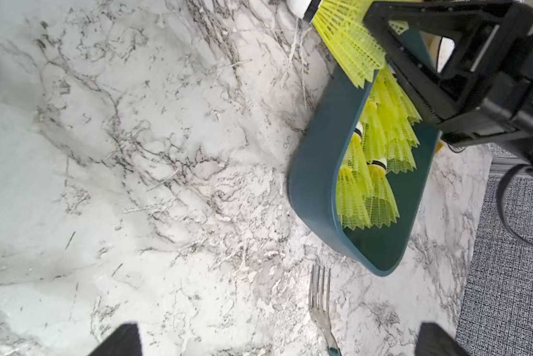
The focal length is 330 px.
Question: How far in front of the end effector tip, along its axis, is the teal handle at 332,351, in centimetres? Roughly is fine.
Answer: About 18 cm.

Question: What vertical offset, in the gripper frame, lies between the teal handle at 332,351 and the gripper's approach axis, in centimetres? Roughly is fine.
Answer: Move 27 cm down.

Question: Do we move right or left to line up with the teal handle at 332,351?
Answer: Right, I think.

